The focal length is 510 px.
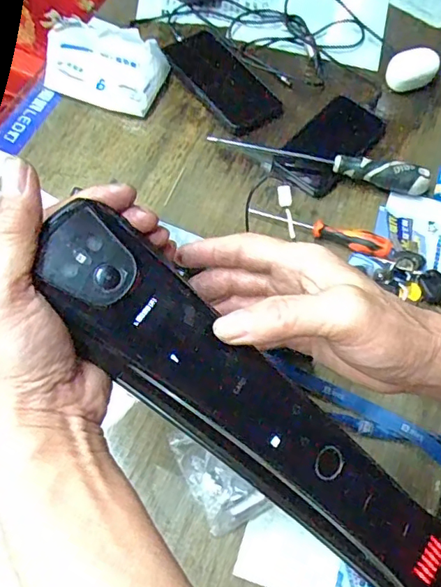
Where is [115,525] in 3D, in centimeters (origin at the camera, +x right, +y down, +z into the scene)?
(-4.7, 10.4, 22.3)

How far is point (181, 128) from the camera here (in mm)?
633

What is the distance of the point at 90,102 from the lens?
0.65 m

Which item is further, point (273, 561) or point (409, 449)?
point (409, 449)

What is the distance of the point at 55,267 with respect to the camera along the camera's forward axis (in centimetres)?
24.8

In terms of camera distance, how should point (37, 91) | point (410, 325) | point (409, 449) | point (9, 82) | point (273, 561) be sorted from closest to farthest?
point (410, 325)
point (273, 561)
point (409, 449)
point (37, 91)
point (9, 82)

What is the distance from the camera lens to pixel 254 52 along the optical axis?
2.288 feet

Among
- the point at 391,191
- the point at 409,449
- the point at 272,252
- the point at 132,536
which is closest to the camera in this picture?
the point at 132,536

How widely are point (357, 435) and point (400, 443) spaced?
0.04 meters

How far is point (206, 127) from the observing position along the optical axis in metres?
0.64

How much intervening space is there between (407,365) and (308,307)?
0.206ft

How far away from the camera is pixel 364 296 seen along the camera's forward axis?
0.24 meters

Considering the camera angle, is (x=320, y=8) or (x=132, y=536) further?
(x=320, y=8)

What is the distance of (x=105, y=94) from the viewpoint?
63.8 centimetres

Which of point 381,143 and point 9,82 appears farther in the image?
point 9,82

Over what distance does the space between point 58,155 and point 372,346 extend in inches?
19.61

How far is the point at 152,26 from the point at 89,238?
0.61m

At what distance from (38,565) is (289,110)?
1.950ft

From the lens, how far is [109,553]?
0.21 meters

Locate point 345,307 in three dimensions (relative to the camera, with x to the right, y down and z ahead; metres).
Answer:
(0.058, 0.007, 0.233)

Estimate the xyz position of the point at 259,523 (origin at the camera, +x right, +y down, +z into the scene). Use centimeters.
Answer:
(3.3, 19.8, 42.7)

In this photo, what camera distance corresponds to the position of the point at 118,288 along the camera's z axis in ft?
0.83

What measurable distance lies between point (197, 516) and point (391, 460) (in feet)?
0.60
